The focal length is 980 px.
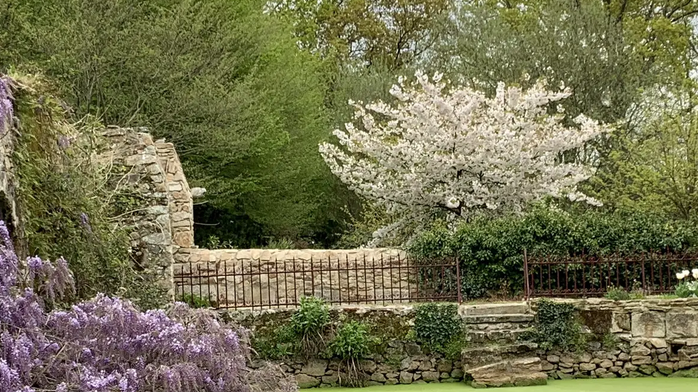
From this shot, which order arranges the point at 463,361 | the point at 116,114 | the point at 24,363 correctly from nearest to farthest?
the point at 24,363 < the point at 463,361 < the point at 116,114

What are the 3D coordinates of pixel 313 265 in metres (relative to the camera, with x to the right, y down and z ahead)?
(-0.43, 0.85, 11.94)

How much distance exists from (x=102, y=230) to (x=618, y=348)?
6.03 m

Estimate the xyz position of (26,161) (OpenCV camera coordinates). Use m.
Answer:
(-2.43, -0.26, 7.63)

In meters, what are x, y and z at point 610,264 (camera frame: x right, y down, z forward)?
(3.27, 0.85, 11.96)

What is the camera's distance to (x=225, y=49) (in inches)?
765

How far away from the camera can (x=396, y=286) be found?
492 inches

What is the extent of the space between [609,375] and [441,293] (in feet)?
7.42

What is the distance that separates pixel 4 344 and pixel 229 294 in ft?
20.7

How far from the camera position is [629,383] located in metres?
10.9

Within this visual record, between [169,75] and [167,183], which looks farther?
[169,75]

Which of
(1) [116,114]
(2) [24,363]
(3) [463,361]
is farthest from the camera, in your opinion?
(1) [116,114]

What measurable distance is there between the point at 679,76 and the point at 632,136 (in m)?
3.20

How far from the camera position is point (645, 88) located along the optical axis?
20608 mm

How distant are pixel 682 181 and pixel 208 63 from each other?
9.00 m

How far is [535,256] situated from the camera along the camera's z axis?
12.1m

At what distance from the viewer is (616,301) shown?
37.5 feet

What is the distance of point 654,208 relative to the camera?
50.4 ft

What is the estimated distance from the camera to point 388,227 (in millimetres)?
15247

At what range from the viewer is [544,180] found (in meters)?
14.8

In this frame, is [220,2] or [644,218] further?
[220,2]

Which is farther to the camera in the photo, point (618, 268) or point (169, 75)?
point (169, 75)

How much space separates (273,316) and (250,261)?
0.97m
